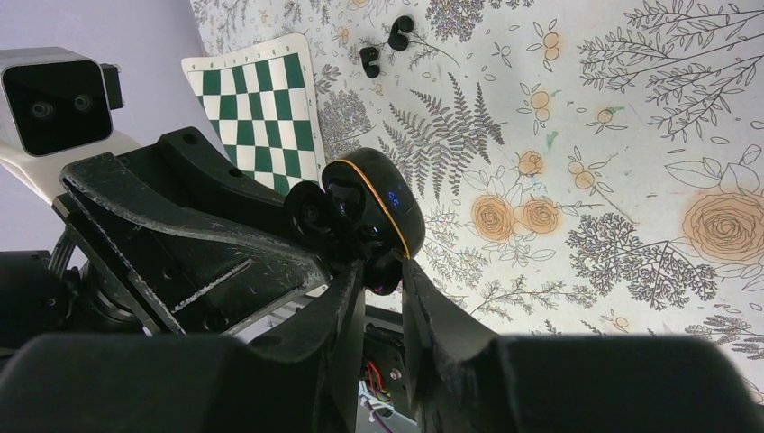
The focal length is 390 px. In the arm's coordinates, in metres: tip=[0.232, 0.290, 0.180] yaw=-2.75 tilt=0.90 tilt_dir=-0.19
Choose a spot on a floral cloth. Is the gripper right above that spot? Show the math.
Floral cloth: pixel (560, 116)
Spot straight below the gripper: (419, 251)
Error right in the picture ≈ -0.016 m (as if seen from straight overhead; perspective puts the point's pixel right of the landing spot)
Error up in the picture ≈ 0.035 m
Picture right, in the arm's axes = (cos(yaw), sin(yaw)) = (cos(-2.75), sin(-2.75)) = (-0.924, -0.382)
Picture up, in the arm's axes = (-sin(yaw), cos(yaw)) = (0.382, -0.924)
Move = error right * picture right + error up * picture up = -0.016 * (-0.924, -0.382) + 0.035 * (0.382, -0.924) = (0.028, -0.026) m
Target = tip + move = (0.232, 0.290) + (0.028, -0.026) = (0.260, 0.264) m
Length of the move = sqrt(0.028^2 + (-0.026)^2) = 0.038 m
Lined up (within 0.02 m)? 0.038 >= 0.02, so no
